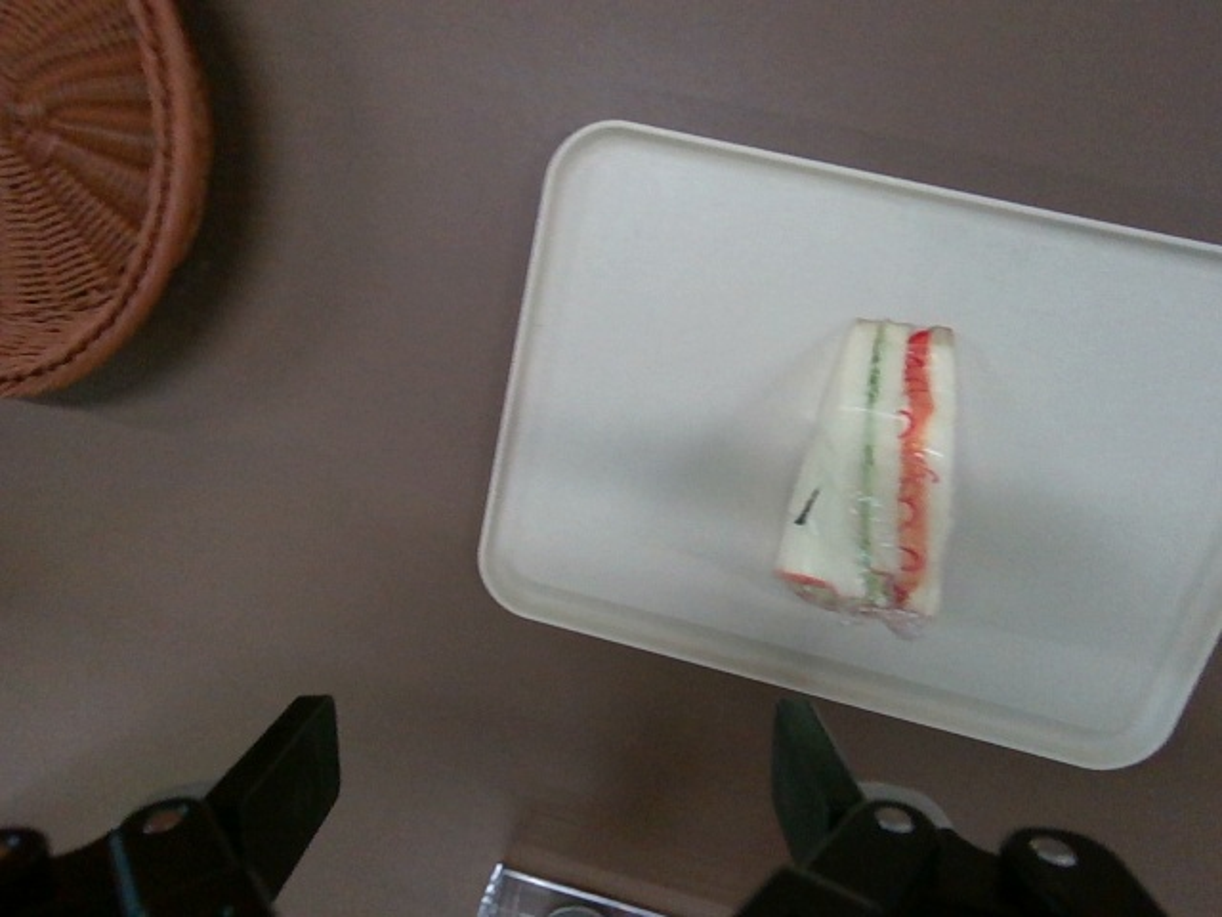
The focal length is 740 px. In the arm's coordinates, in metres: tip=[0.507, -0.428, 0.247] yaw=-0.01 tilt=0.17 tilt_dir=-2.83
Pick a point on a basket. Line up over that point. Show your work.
Basket: pixel (88, 184)
Going straight down, the gripper lands at: (662, 467)
Gap right in the picture ~ -0.306 m
Gap up in the picture ~ 0.153 m
Picture right, in the arm's axes = (cos(yaw), sin(yaw)) = (cos(-0.01), sin(-0.01)) = (1.000, -0.010)
Picture up, in the arm's axes = (-sin(yaw), cos(yaw)) = (0.010, 1.000)
Move = gap right * picture right + gap up * picture up = -0.306 * (1.000, -0.010) + 0.153 * (0.010, 1.000) = (-0.304, 0.156) m
Target = tip + move = (0.507, -0.428) + (-0.304, 0.156) = (0.203, -0.272) m
Length of the move = sqrt((-0.304)**2 + 0.156**2) = 0.342 m
Lined up before moving (within 0.02 m)? 0.342 >= 0.02, so no
